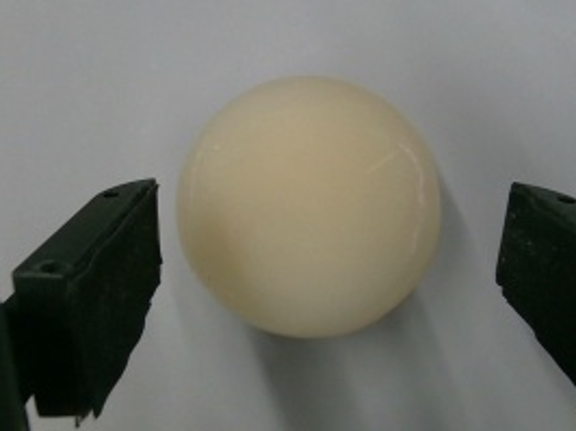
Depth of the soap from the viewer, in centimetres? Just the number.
11.1
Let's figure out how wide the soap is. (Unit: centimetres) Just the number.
6.5
